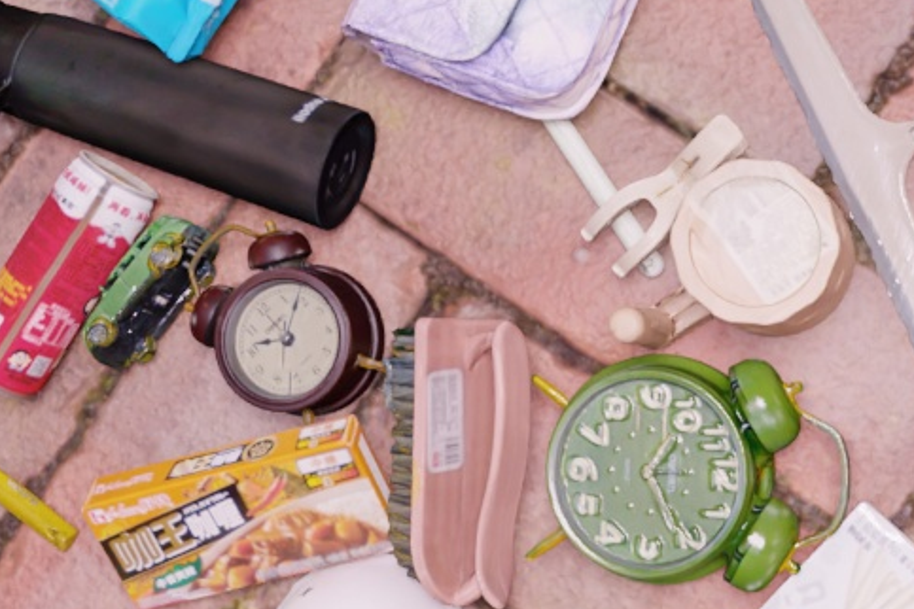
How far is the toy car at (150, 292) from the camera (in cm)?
95.0
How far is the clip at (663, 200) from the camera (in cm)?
88.6
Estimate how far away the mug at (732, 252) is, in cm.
85.3
